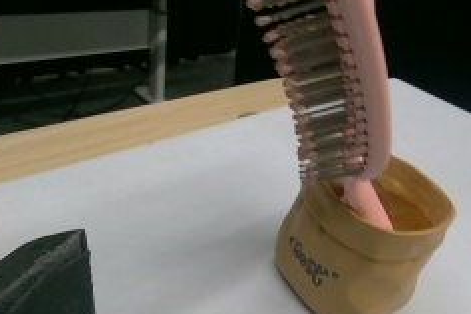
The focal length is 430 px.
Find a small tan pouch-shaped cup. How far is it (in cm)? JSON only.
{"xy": [350, 263], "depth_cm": 21.1}
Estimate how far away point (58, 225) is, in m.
0.27
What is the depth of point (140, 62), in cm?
209.3
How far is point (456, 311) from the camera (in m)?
0.27
